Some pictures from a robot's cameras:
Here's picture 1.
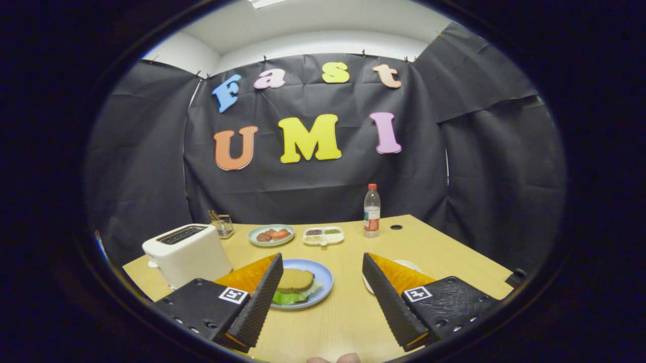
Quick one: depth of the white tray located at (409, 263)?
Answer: 0.343 m
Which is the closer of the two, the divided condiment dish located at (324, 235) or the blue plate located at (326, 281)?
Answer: the blue plate
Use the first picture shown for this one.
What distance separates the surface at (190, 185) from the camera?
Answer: 0.828 m
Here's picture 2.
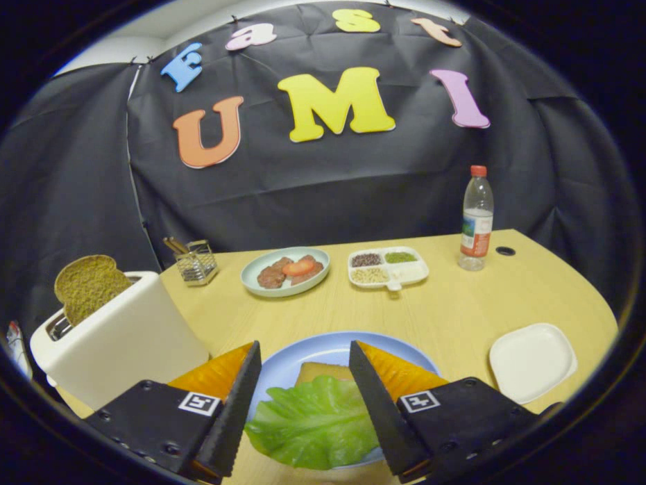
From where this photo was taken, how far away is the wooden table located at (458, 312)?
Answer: 0.281 m
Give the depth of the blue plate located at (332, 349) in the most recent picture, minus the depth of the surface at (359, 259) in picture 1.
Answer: -0.186 m
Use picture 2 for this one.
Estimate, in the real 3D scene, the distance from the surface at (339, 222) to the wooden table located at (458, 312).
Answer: 0.533 m
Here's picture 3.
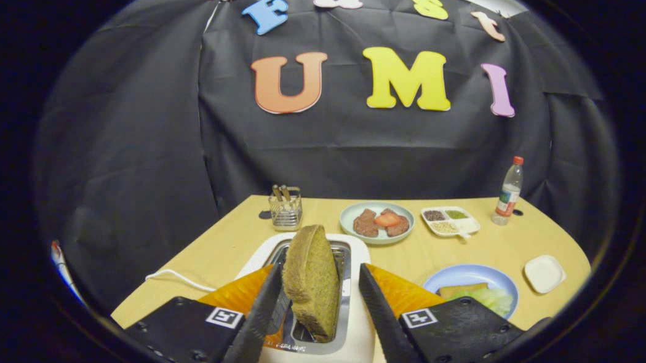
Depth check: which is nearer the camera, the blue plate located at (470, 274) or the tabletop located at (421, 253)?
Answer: the blue plate
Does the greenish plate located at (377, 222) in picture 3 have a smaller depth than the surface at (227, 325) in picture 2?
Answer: nope
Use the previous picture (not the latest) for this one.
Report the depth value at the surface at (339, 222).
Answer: 0.751 m
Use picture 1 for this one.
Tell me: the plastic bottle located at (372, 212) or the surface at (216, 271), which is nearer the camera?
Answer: the surface at (216, 271)
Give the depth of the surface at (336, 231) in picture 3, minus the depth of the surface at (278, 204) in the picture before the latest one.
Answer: -0.265 m
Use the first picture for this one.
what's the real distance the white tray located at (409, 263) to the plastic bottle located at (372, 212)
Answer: 0.262 m
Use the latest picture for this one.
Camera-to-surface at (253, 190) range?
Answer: 0.870 m
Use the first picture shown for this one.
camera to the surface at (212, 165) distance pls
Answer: 0.865 m
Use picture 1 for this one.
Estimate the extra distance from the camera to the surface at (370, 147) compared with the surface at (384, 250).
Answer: 0.429 m
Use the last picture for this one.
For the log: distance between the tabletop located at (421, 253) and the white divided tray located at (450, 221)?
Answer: 0.178 m
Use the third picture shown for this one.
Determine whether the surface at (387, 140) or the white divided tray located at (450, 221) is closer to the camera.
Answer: the white divided tray located at (450, 221)
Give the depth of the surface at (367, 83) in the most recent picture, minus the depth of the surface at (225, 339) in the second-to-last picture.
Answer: 0.387 m
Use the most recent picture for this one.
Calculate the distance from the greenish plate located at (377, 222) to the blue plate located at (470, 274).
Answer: 0.287 m
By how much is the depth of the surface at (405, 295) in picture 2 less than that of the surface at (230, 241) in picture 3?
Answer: 0.090 m
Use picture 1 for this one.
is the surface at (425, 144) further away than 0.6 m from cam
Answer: yep
